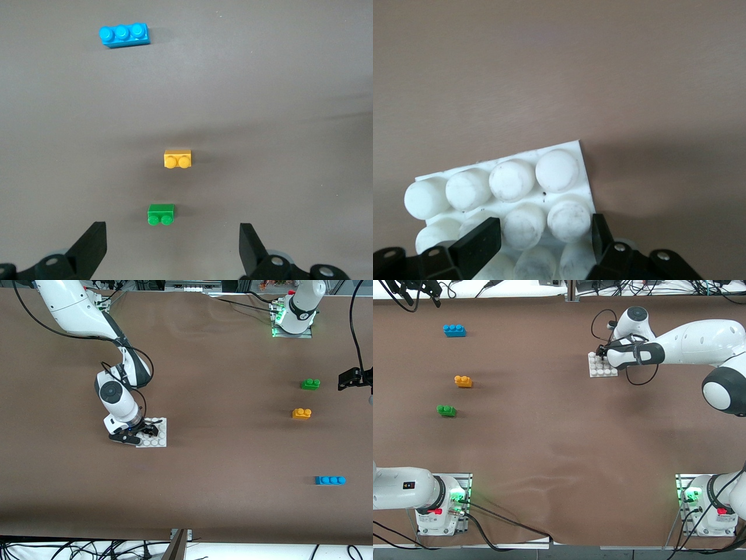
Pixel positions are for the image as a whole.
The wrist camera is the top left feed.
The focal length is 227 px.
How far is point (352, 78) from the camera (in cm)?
52.1
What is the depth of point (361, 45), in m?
0.504
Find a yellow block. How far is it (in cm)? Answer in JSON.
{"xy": [178, 159], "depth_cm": 51.7}
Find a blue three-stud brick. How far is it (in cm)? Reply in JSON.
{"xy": [123, 34], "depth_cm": 44.3}
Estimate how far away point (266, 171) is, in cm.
57.0
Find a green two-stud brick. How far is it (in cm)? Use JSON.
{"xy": [161, 214], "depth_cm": 55.0}
